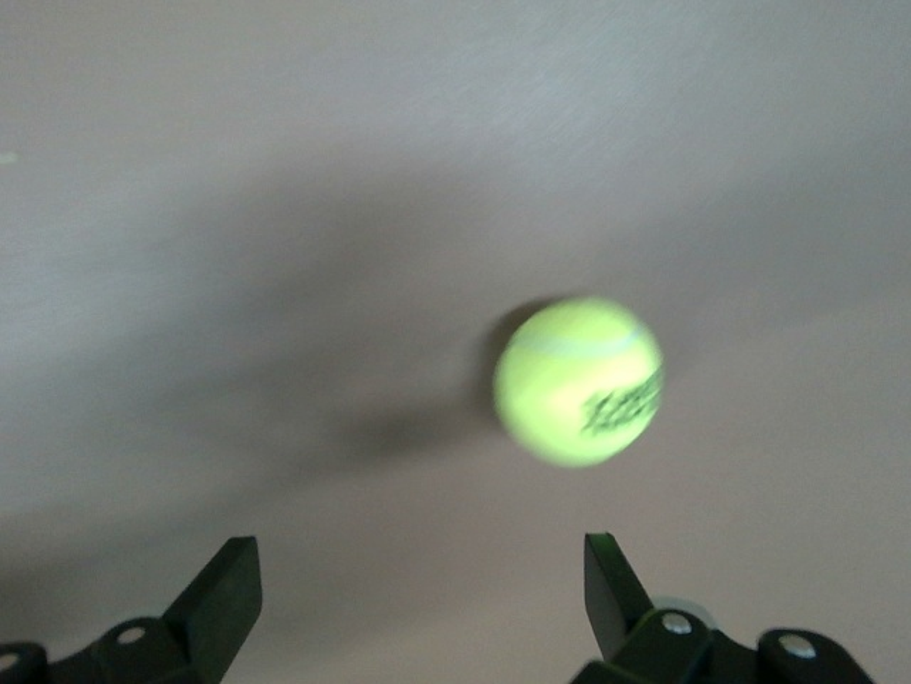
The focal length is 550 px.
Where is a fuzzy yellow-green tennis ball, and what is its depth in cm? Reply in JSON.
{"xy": [577, 381], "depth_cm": 21.3}
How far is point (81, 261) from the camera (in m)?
0.248
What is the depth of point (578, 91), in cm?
23.4
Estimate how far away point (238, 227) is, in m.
0.246
